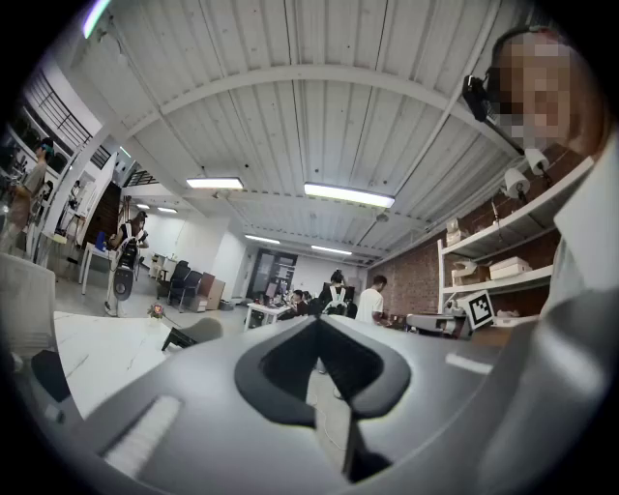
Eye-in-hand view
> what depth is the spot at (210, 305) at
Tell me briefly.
Close to 11.3 ft.
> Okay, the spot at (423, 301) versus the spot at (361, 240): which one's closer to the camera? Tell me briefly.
Going with the spot at (423, 301).
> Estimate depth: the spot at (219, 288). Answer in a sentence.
It's roughly 12.4 ft from the lens.
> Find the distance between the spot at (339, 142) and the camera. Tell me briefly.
Depth: 5.0 ft.
